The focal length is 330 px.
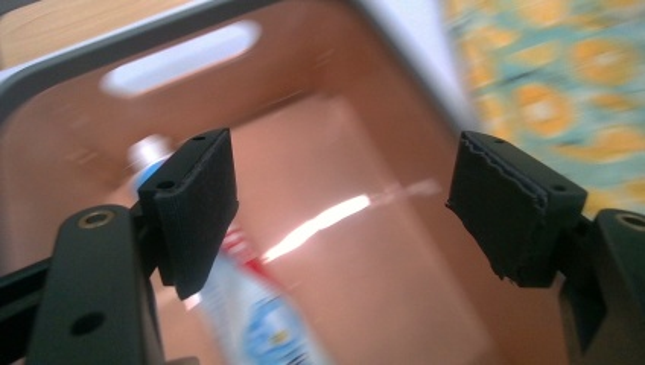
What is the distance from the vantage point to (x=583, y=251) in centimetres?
7.2

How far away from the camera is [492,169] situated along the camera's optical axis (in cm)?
9.0

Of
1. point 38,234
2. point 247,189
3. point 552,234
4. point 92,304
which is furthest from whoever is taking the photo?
point 247,189

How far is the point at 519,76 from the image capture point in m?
0.244

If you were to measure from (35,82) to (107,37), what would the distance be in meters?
0.039

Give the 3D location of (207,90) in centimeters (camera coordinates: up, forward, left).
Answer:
(5.7, 20.4, 7.1)

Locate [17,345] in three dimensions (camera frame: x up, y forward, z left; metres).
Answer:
(-0.031, 0.062, 0.057)

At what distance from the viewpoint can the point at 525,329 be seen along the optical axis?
156 mm

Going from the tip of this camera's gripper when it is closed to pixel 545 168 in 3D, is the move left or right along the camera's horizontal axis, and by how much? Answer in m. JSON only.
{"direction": "right", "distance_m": 0.053}

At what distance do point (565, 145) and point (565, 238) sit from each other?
190mm

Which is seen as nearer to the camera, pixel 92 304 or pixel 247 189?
pixel 92 304

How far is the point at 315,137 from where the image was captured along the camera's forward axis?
22.9 cm

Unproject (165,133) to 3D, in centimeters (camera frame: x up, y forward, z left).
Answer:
(3.3, 21.6, 10.3)

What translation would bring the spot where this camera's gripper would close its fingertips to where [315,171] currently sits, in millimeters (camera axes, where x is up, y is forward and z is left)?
(3, 112, 9)

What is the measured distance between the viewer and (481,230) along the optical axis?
0.317 ft

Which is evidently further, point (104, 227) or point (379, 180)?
point (379, 180)

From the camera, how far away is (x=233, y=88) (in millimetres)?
212

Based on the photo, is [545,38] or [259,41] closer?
[259,41]

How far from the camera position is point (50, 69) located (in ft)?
0.510

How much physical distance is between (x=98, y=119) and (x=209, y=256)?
0.145 m

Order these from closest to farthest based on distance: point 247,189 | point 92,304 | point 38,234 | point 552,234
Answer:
point 92,304, point 552,234, point 38,234, point 247,189

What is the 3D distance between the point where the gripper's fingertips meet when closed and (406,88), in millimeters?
77

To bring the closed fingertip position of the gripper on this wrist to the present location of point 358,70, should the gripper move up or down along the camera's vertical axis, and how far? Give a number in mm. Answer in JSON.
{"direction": "up", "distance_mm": 62}

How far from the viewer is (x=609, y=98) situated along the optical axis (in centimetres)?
23.9

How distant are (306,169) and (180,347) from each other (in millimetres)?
126

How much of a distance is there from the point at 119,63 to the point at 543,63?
28.5cm

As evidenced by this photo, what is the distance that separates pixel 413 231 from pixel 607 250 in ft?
0.467
